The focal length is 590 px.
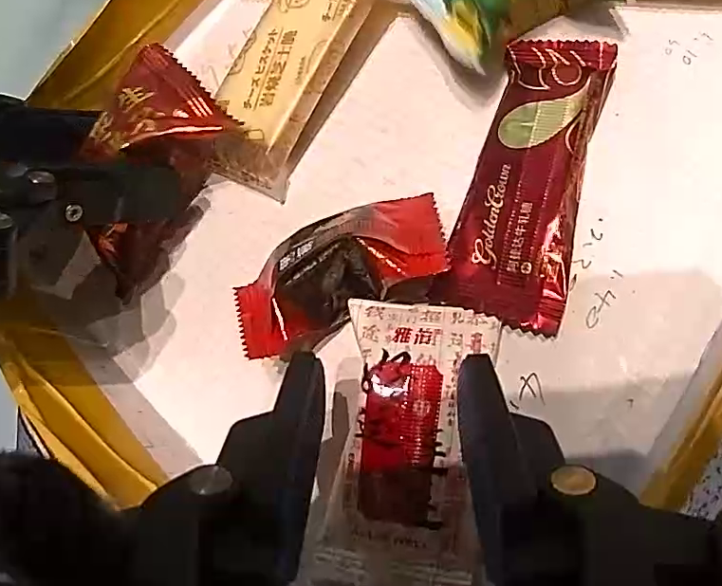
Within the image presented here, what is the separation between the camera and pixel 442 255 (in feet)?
0.466

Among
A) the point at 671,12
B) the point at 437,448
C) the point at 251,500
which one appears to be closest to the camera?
the point at 251,500

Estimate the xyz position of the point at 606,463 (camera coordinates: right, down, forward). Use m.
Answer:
(0.056, 0.041, 0.125)

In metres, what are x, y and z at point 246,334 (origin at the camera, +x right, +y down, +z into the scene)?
(-0.030, 0.011, 0.153)

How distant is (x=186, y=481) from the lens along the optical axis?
0.080 m

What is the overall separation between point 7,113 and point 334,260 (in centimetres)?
12.5

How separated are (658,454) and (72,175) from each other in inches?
6.45

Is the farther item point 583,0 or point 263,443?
point 583,0

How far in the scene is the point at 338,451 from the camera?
146 millimetres

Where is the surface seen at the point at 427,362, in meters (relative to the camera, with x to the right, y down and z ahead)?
(0.015, 0.016, 0.135)

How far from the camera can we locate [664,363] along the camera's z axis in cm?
12.7

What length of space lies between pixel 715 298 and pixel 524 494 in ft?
0.272

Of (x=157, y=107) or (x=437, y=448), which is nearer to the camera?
(x=437, y=448)

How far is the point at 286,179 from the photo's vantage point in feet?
0.594

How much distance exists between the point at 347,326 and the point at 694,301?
0.295 feet

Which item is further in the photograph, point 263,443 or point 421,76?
point 421,76

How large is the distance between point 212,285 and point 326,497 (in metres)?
0.075

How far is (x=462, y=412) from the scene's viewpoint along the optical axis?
110 millimetres

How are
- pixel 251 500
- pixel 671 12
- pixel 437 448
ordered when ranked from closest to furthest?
1. pixel 251 500
2. pixel 437 448
3. pixel 671 12

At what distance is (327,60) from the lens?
172 mm

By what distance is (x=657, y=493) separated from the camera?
3.42 inches

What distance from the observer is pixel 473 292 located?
0.143 m

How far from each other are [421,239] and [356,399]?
44 millimetres
